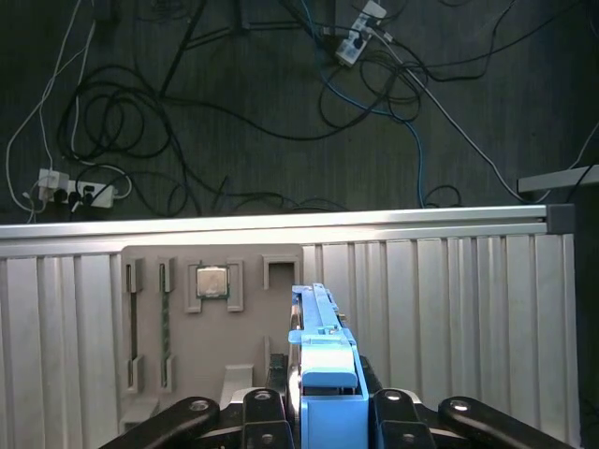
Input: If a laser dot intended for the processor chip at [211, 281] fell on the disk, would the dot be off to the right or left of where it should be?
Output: right
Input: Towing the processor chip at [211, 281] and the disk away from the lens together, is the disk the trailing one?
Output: yes
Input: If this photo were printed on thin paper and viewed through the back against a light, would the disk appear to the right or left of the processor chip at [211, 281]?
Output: left
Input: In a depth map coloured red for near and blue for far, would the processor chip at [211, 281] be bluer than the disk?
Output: yes
